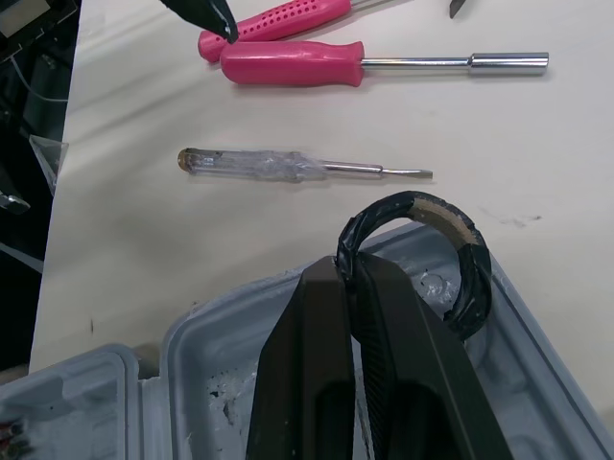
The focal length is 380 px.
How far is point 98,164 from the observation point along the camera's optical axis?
265mm

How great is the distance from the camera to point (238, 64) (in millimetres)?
230

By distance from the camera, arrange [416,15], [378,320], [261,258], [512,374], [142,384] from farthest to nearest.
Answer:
[416,15] > [261,258] > [142,384] > [512,374] > [378,320]

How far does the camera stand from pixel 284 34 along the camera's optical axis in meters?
0.26

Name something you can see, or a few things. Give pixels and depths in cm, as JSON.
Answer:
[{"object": "black tape roll", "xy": [422, 205], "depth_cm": 9.6}]

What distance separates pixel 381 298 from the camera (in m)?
0.07

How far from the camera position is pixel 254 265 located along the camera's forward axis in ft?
0.62

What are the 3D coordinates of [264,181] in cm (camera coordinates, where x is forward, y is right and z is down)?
(21.0, -2.4, -2.7)

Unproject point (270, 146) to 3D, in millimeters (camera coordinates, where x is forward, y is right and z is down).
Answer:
(220, -22, -49)

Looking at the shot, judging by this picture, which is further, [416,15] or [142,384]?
[416,15]

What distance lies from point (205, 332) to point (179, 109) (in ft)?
0.59

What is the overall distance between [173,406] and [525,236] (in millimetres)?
155

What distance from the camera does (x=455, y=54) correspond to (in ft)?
0.70

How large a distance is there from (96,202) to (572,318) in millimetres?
265

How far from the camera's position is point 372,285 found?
0.247ft

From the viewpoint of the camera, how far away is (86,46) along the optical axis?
1.177ft

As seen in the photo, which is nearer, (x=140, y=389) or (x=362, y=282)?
(x=362, y=282)

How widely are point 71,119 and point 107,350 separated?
0.753 feet
